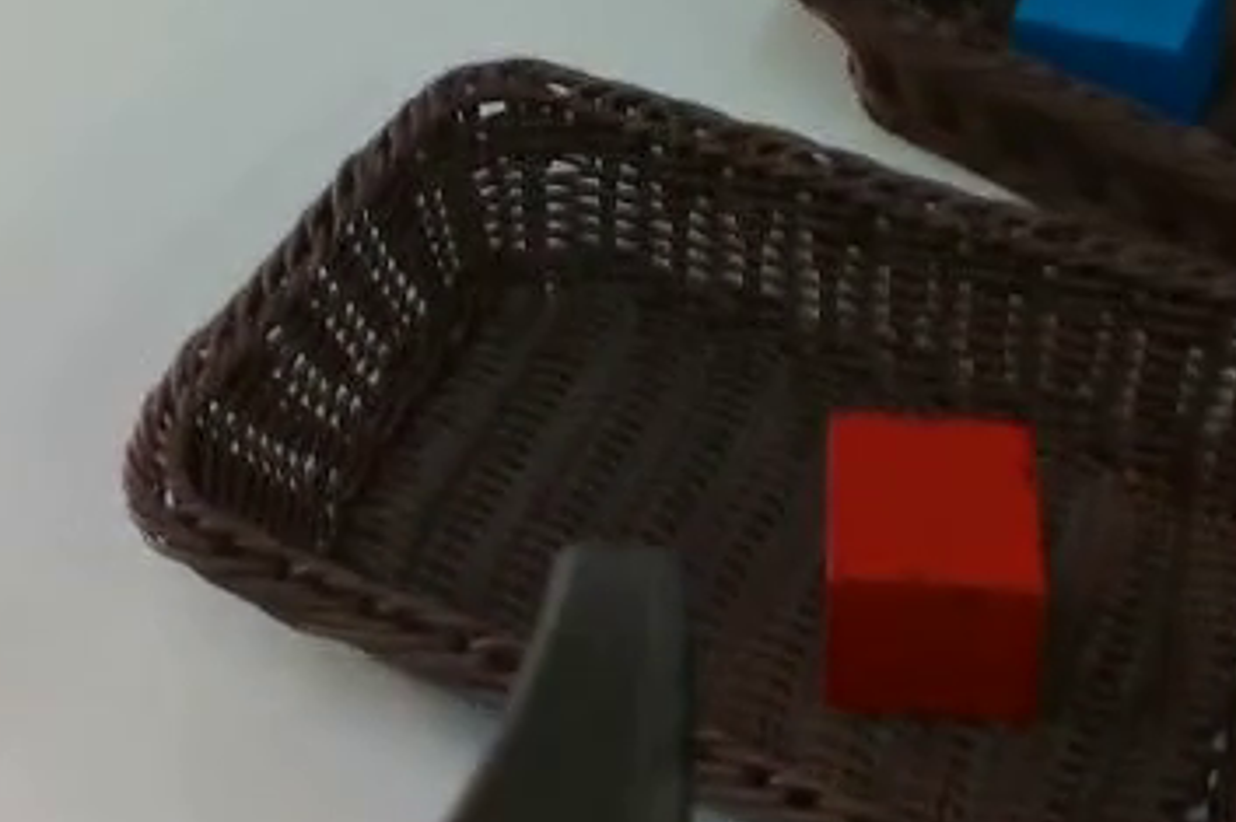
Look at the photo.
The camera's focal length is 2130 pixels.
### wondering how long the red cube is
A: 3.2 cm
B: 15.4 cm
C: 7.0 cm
C: 7.0 cm

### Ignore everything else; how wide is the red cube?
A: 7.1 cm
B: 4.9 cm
B: 4.9 cm

